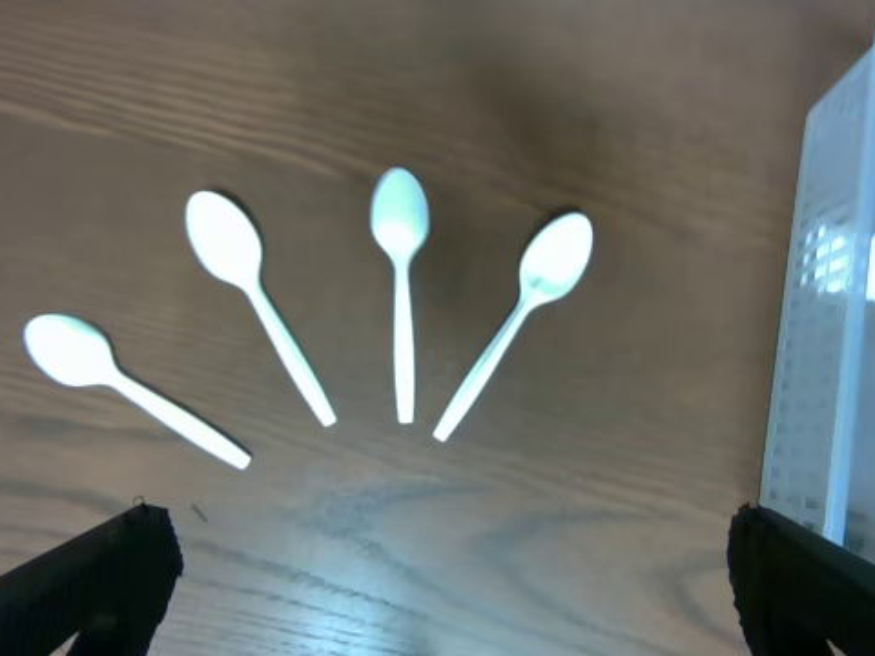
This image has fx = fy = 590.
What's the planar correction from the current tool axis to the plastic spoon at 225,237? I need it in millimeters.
left: 140 mm, down: 40 mm
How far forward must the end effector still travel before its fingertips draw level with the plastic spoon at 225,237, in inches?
around 11.4 in
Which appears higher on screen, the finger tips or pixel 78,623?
the finger tips
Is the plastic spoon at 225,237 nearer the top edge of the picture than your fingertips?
yes
